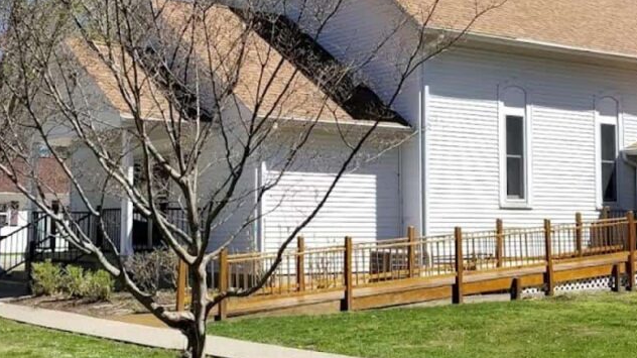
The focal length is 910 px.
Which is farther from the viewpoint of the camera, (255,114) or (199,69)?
(199,69)

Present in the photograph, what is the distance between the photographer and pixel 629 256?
748 inches

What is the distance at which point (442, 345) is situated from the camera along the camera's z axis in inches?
463

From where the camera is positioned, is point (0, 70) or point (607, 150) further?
point (607, 150)

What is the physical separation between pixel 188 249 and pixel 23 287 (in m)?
13.6

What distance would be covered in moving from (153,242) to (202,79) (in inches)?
405

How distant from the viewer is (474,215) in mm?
19839

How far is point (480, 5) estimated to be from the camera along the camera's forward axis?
2055 cm

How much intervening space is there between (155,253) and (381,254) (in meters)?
4.09

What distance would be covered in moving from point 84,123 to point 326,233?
34.6 ft

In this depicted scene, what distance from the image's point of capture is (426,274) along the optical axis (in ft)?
55.4

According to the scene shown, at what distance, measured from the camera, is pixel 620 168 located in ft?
74.6

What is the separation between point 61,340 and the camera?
1203 cm

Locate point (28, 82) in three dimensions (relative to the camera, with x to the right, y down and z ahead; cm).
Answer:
(-231, -77, 722)

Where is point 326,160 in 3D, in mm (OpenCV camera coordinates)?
(151, -363, 18169)

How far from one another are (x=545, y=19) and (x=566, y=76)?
1.43 m

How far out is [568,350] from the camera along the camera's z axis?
11.3 metres

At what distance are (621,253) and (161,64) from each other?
14.0 meters

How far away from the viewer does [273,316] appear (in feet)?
48.0

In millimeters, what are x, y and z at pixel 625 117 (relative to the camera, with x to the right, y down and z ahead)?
(7667, -1537, 22764)

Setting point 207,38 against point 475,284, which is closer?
point 207,38

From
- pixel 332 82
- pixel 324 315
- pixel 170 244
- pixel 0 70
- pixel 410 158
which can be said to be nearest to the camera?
pixel 170 244

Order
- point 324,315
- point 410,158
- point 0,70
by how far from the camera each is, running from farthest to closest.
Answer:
point 410,158, point 324,315, point 0,70
